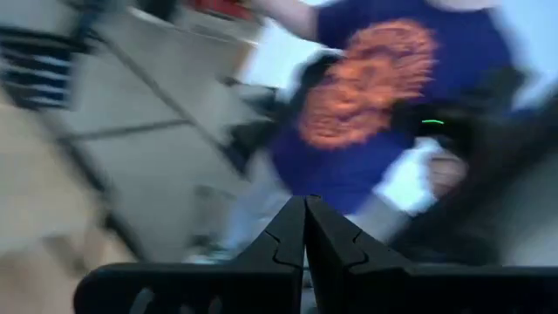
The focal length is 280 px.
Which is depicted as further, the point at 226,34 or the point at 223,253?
the point at 226,34

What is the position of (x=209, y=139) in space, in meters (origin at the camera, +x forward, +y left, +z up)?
(2.429, 0.611, 0.176)

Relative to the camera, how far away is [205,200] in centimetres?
183.5

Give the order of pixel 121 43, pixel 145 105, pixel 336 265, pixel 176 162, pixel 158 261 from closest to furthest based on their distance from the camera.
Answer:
pixel 336 265 < pixel 158 261 < pixel 176 162 < pixel 145 105 < pixel 121 43

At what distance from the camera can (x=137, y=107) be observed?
88.68 inches

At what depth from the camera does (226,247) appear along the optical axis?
146.7 cm

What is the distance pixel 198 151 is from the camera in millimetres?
2222

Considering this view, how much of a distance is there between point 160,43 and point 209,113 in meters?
1.50

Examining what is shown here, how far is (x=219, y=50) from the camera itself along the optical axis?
379.3 cm

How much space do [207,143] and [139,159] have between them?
63.0 centimetres

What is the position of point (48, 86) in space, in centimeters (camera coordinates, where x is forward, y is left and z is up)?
(76.3, 63.5, 19.9)

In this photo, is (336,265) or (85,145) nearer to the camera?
(336,265)

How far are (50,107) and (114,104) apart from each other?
4.909 feet

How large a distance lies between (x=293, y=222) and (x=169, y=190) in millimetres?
1818

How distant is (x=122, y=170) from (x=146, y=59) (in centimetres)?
180.7

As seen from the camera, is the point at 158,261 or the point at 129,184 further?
the point at 129,184

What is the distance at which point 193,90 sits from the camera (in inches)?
117.91

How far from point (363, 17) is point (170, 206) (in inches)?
55.32

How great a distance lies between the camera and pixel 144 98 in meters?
2.41

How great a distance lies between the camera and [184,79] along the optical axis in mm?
3071

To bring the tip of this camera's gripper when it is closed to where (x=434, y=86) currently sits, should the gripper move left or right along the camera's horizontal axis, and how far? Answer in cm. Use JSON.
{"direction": "right", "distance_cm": 38.7}

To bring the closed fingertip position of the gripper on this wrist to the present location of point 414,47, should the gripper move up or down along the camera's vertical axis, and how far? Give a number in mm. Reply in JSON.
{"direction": "up", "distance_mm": 309}

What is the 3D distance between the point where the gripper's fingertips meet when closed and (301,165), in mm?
785

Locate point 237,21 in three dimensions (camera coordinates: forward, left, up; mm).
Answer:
(3835, 590, 1885)

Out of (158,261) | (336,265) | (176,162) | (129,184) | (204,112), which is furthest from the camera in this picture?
(204,112)

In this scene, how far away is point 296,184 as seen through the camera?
91.1 cm

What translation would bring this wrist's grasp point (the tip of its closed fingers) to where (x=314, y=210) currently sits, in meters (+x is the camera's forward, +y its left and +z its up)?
(-0.021, 0.000, 0.003)
